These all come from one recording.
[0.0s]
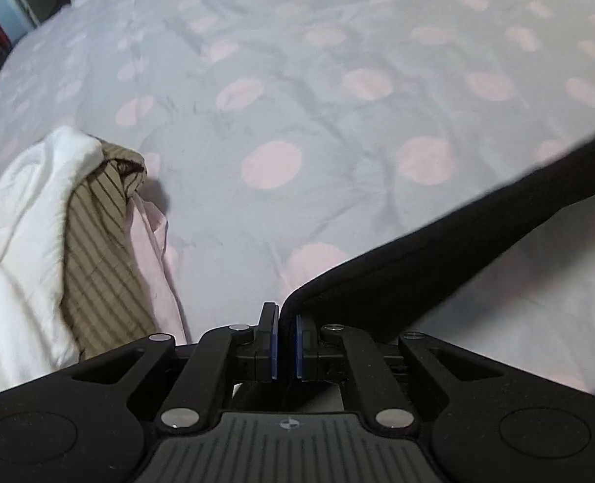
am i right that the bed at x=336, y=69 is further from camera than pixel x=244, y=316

yes

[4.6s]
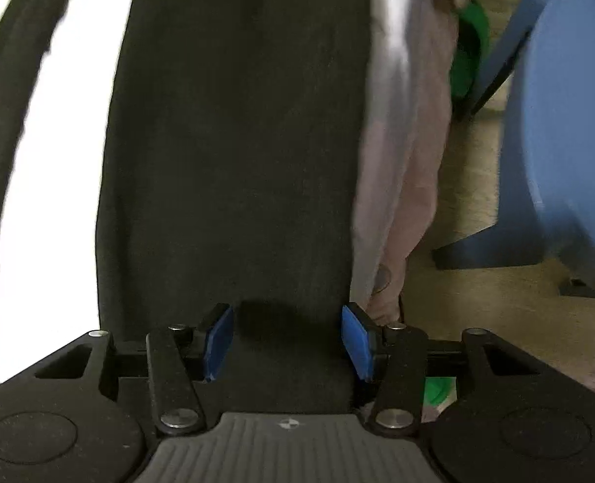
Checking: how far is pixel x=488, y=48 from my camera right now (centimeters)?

52.1 cm

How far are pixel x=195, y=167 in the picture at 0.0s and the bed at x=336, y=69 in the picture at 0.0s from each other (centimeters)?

24.2 cm

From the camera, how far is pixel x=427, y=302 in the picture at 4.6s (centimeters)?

60.5 cm

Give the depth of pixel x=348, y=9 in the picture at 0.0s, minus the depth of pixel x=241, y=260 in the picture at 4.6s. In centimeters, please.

38.0 cm

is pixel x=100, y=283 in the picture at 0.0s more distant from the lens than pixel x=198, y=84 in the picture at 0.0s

no

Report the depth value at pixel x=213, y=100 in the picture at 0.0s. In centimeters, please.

48.7 cm

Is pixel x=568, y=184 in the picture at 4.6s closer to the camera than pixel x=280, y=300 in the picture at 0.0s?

yes

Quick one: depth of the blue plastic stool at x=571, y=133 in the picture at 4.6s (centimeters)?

16.6 cm

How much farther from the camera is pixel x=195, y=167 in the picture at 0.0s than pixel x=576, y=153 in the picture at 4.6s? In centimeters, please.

26.2 cm

